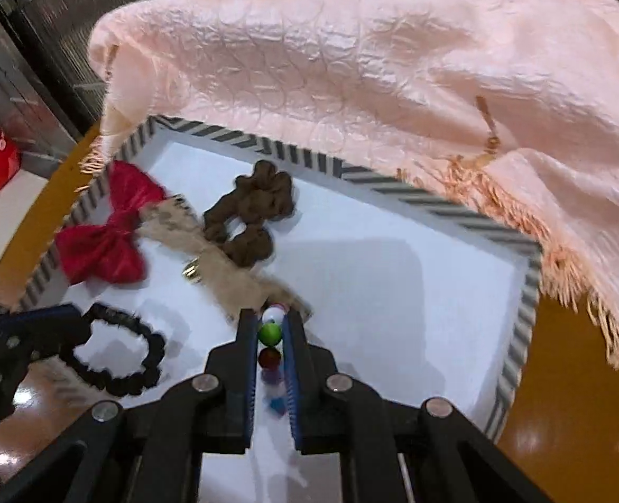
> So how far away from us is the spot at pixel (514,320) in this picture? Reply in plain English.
Seen from the camera, the spot at pixel (514,320) lies at a depth of 0.171m.
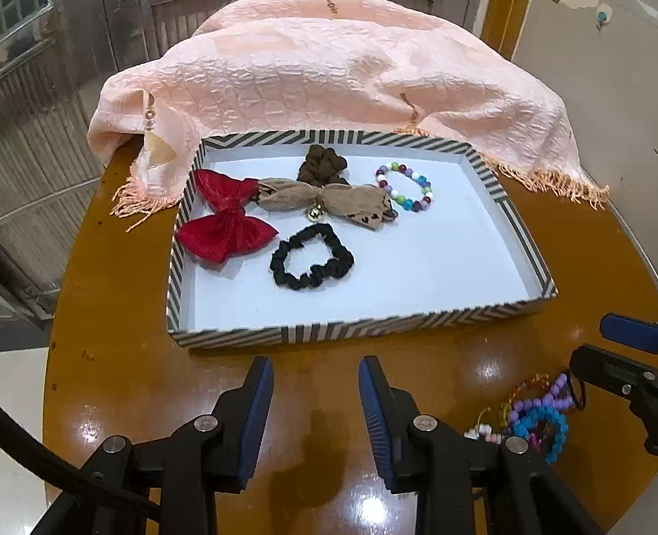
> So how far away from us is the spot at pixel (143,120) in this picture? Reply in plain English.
Seen from the camera, the spot at pixel (143,120) lies at a depth of 0.273m.
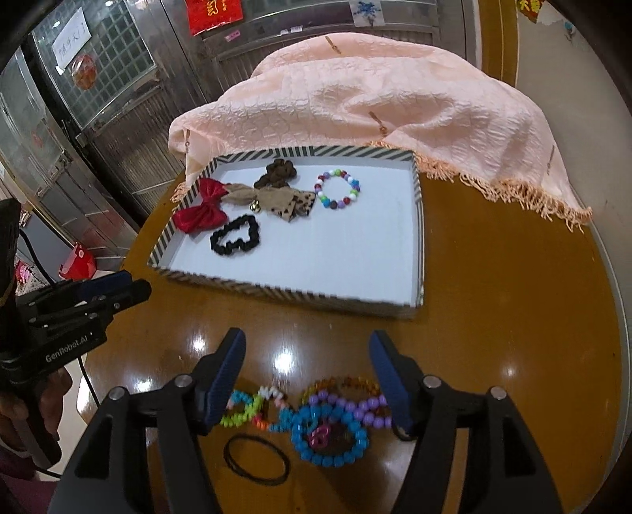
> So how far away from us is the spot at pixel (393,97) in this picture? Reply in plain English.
Seen from the camera, the spot at pixel (393,97) lies at a depth of 0.279m.
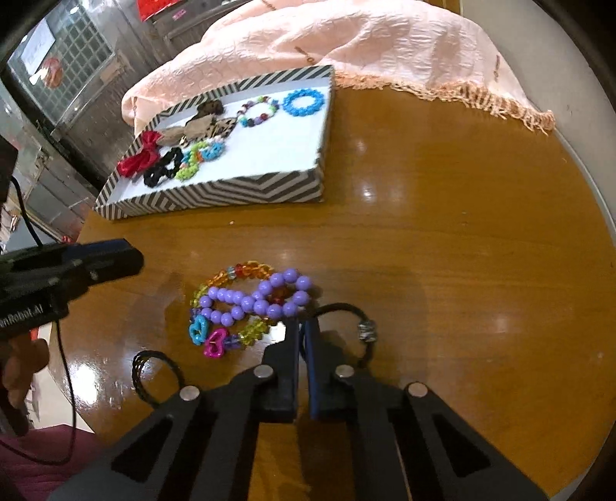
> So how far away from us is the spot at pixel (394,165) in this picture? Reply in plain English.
Seen from the camera, the spot at pixel (394,165) lies at a depth of 0.179m.
